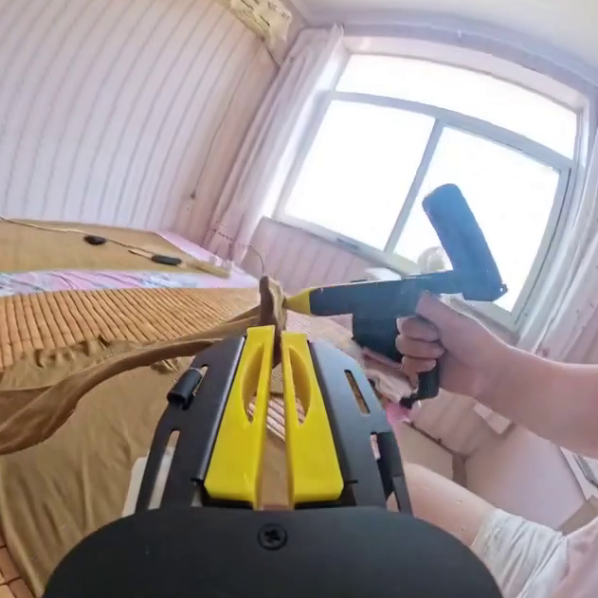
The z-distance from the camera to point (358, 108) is 1.82 metres.
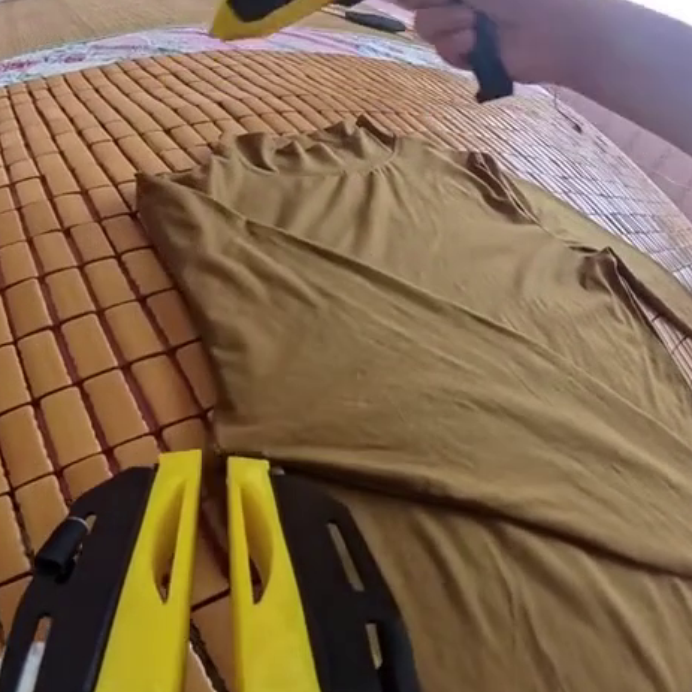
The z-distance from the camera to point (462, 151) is 0.50 metres.
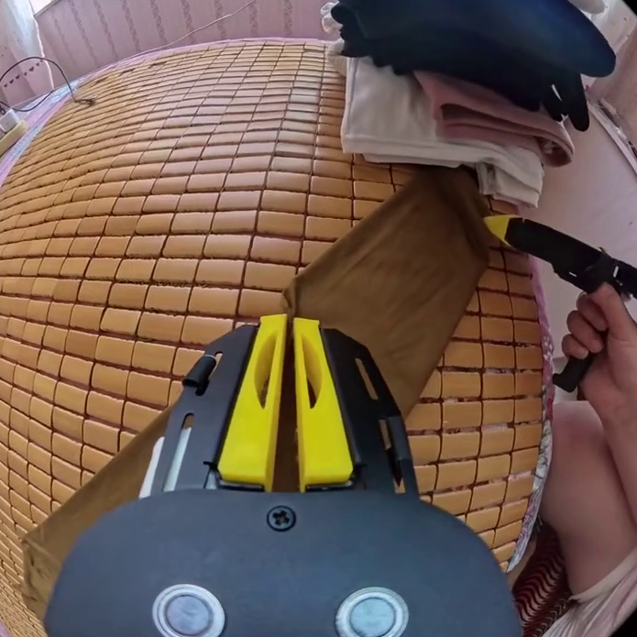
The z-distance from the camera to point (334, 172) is 0.19 metres.
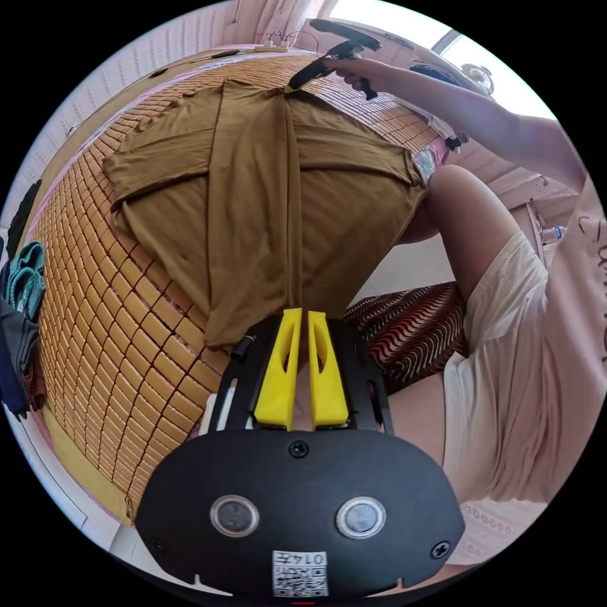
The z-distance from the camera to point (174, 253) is 0.16 metres.
